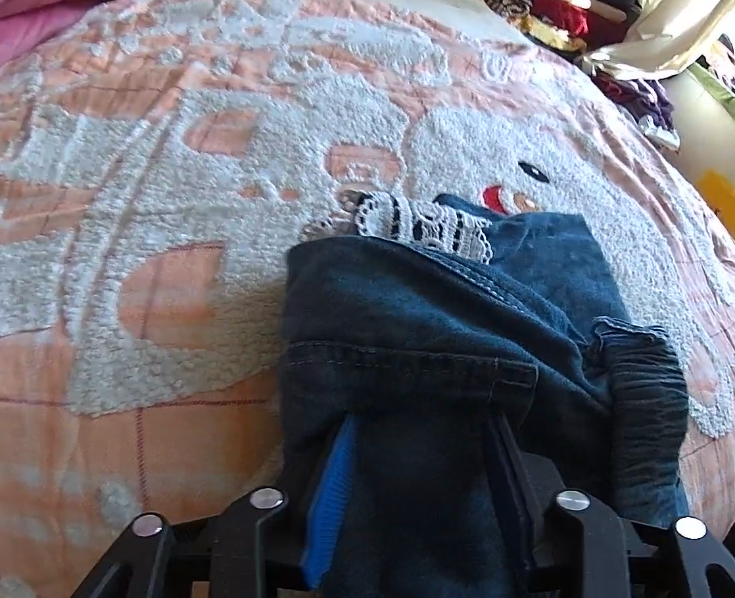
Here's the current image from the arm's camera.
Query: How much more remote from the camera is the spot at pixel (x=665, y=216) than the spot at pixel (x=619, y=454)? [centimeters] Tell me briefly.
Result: The spot at pixel (x=665, y=216) sits 22.1 cm further back.
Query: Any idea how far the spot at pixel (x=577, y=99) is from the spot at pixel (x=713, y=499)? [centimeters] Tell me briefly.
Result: Somewhere around 56.5 cm.
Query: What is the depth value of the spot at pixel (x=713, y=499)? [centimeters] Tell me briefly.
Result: Roughly 17.0 cm.
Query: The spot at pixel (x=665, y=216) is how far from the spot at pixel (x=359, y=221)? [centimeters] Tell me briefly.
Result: Just about 36.2 cm.
